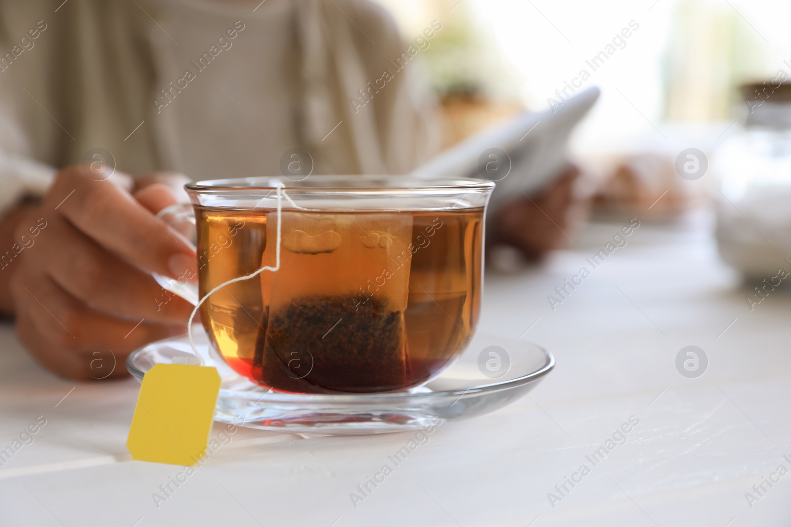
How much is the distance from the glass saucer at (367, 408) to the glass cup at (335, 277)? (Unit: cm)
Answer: 4.1 cm.
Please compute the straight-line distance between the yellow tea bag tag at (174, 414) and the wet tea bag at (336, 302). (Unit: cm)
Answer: 6.0 cm.
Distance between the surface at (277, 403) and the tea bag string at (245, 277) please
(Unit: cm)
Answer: 4.2 cm.
